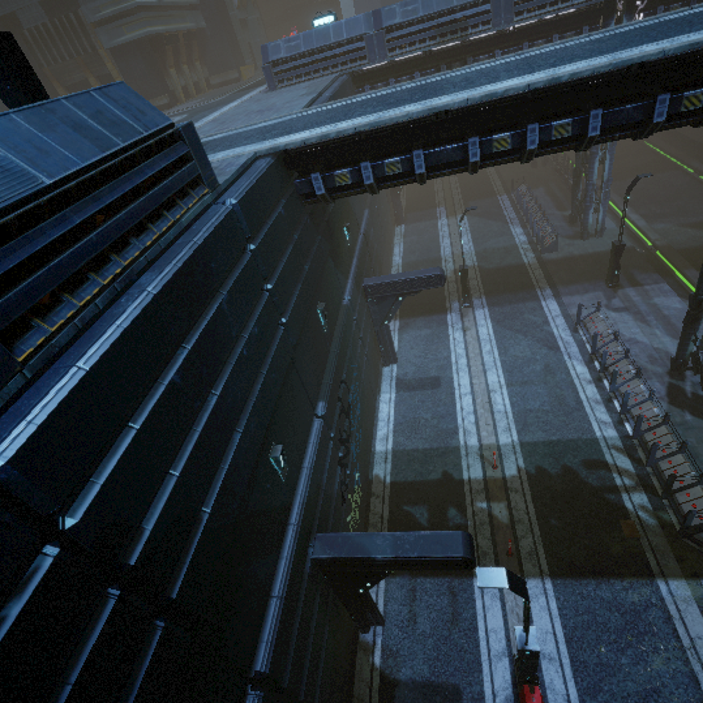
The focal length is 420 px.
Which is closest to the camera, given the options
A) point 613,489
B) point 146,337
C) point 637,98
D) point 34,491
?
point 34,491

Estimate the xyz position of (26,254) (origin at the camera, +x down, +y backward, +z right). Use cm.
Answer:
(-100, -441, -337)

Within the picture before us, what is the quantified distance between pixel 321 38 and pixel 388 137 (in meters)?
15.6

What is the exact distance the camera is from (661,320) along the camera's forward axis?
19341 millimetres

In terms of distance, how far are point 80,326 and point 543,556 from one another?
1378cm

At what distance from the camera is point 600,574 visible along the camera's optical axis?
1202 centimetres

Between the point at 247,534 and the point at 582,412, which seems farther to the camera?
the point at 582,412

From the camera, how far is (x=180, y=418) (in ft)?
18.8

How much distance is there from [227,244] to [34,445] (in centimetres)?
472

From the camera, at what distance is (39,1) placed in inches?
1130

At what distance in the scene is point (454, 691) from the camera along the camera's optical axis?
1080 cm

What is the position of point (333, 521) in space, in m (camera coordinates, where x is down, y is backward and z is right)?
(4.60, -11.25, -0.49)

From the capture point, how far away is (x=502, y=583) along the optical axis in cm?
743

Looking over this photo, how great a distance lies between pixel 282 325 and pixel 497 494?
10159 millimetres

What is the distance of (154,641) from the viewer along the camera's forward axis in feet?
15.9

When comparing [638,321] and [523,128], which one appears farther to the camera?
[638,321]

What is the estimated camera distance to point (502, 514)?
14099 mm

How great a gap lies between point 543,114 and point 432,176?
2.89 metres

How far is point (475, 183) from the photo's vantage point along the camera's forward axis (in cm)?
3858

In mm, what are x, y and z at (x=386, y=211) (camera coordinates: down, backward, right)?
(-10041, -30186, 2542)

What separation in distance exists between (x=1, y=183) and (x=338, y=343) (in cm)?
1019

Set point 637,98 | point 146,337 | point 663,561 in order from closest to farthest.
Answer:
point 146,337
point 637,98
point 663,561
